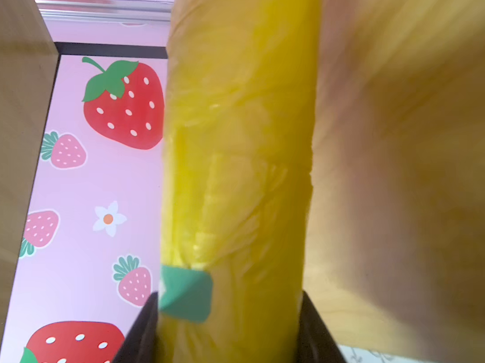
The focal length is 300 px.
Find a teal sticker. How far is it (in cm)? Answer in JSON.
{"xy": [187, 285], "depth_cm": 7.2}
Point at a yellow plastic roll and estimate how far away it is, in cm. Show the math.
Position in the image: (244, 35)
Edge pixels: (164, 174), (310, 180)
Size in pixels = sqrt((310 - 164)^2 + (180 - 174)^2) = 146 px
Real size: about 3.8 cm
Distance = focal length * real size / size in pixels = 300 * 3.8 / 146 = 7.8 cm
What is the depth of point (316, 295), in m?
0.151
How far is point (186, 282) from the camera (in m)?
0.072
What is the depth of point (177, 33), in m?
0.082
